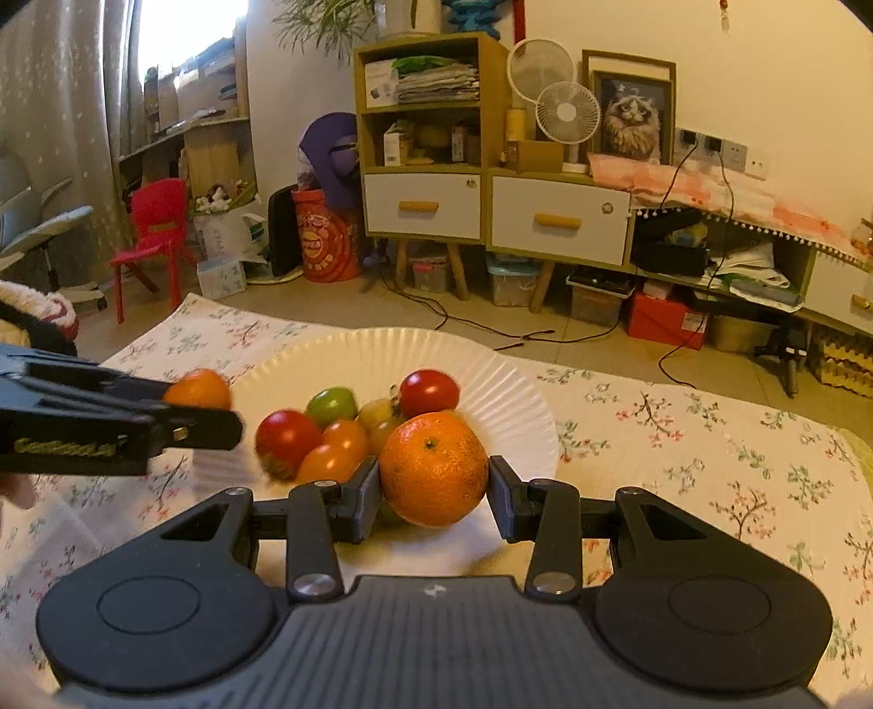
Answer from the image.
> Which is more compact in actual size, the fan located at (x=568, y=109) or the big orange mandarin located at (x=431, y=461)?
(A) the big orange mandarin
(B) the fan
(A)
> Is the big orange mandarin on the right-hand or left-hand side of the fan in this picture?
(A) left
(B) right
(A)
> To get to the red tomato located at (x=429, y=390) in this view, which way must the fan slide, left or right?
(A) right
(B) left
(B)
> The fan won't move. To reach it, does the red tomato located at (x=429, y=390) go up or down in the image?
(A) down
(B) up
(B)
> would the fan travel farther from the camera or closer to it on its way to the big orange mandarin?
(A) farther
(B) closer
(B)
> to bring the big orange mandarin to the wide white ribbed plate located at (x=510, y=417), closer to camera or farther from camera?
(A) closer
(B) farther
(B)
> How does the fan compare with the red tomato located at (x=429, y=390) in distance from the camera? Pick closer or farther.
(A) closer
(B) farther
(B)
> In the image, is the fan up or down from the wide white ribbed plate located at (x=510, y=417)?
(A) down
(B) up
(B)
